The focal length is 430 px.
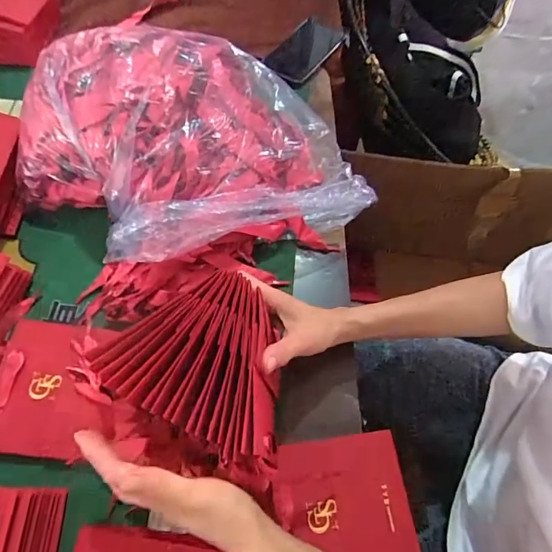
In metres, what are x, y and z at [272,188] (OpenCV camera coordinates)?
(-0.005, -0.108, 0.531)

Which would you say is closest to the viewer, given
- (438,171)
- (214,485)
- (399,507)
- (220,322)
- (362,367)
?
(214,485)

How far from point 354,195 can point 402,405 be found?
26.8 cm

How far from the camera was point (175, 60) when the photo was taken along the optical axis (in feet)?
1.61

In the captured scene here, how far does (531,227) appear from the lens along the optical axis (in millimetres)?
802

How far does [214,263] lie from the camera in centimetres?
53.0

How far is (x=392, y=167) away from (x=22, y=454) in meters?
0.68

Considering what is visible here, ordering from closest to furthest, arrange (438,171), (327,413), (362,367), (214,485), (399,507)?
(214,485) → (399,507) → (327,413) → (362,367) → (438,171)

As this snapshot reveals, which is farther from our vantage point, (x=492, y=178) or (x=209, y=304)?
(x=492, y=178)

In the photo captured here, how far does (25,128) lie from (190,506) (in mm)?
472

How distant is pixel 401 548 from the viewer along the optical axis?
41.0cm

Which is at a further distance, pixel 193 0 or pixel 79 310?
pixel 193 0

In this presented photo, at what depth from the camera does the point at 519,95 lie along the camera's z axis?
1352mm

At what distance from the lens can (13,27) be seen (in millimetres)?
649

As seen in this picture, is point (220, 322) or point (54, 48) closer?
point (220, 322)

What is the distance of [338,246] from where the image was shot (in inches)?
22.17

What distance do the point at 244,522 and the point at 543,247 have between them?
1.284 feet

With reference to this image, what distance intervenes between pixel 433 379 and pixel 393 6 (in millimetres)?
664

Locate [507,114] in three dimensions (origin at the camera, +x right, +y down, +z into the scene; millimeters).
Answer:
(714, -500, 1326)

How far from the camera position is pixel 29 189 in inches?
21.24

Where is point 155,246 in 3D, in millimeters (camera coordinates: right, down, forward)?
(-135, -33, 480)

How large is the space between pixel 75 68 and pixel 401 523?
59.2 cm

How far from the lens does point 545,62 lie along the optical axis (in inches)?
55.98
